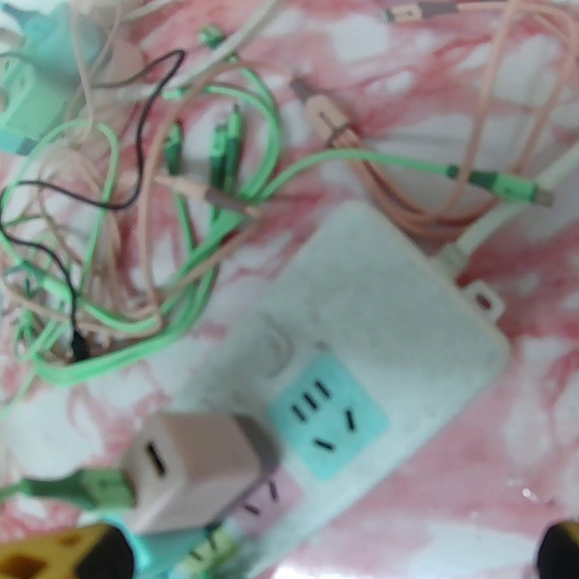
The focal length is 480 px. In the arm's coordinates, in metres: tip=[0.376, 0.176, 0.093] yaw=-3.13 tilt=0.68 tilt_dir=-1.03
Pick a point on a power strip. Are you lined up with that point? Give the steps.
Power strip: pixel (362, 350)
Going straight down, the gripper lands at: (433, 480)
Gap right in the picture ~ -0.017 m
Gap up in the picture ~ 0.049 m
Picture right, in the arm's axes = (cos(yaw), sin(yaw)) = (cos(-3.13), sin(-3.13)) = (-1.000, -0.012)
Picture up, in the arm's axes = (-sin(yaw), cos(yaw)) = (0.012, -1.000)
Move = gap right * picture right + gap up * picture up = -0.017 * (-1.000, -0.012) + 0.049 * (0.012, -1.000) = (0.018, -0.049) m
Target = tip + move = (0.376, 0.176) + (0.018, -0.049) = (0.394, 0.127) m
Distance to move = sqrt(0.018**2 + (-0.049)**2) = 0.052 m
Lined up (within 0.02 m)? 0.052 >= 0.02, so no
